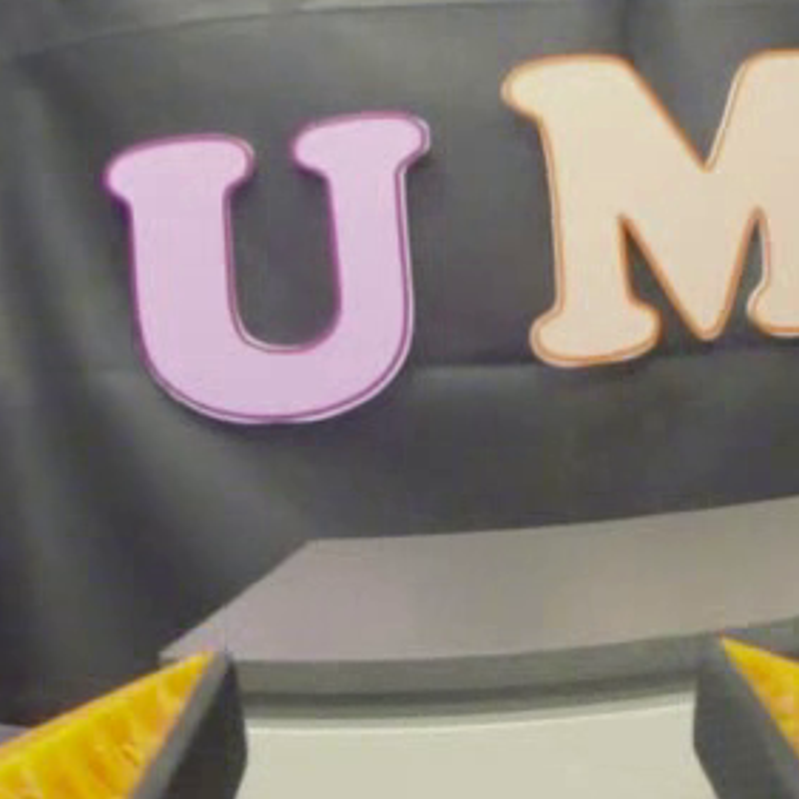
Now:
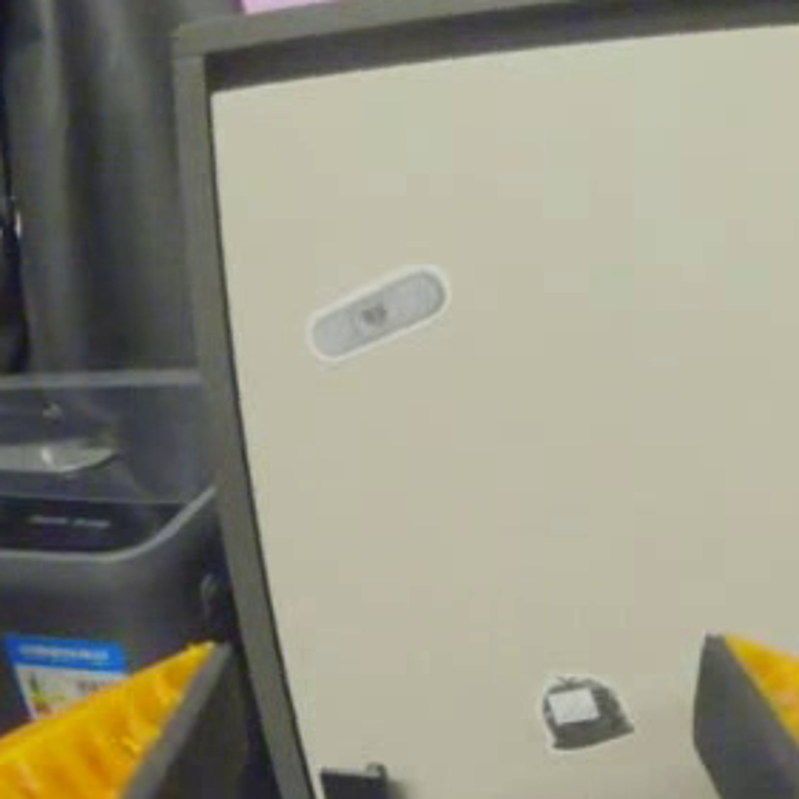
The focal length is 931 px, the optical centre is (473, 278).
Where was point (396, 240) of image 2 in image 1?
out of view
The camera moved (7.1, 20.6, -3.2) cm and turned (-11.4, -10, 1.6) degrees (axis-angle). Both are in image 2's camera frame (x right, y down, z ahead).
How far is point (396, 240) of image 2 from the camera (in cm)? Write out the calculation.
Match in image 1: out of view, so can't triangulate
Estimated depth ≈ 33.9 cm
